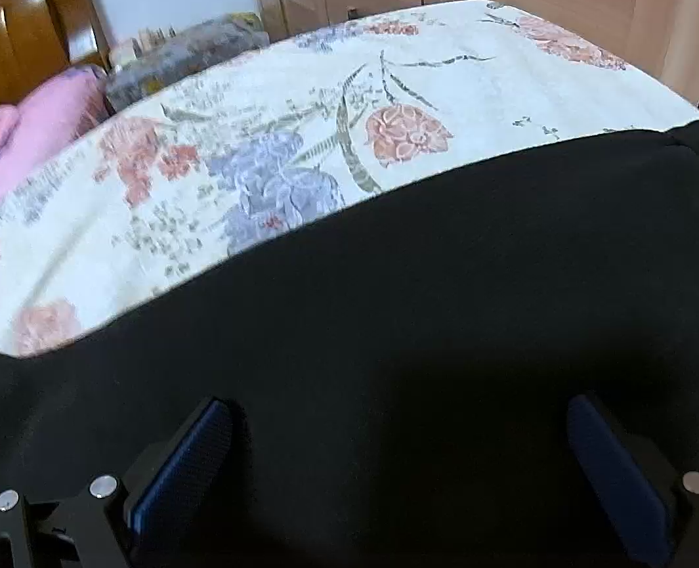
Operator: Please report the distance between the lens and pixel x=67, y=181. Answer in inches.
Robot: 9.7
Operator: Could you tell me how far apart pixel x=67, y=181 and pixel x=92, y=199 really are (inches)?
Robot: 2.3
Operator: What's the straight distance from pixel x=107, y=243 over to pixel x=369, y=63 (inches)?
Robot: 8.3
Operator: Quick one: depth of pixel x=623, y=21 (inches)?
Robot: 8.5
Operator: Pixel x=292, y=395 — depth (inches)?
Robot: 4.2
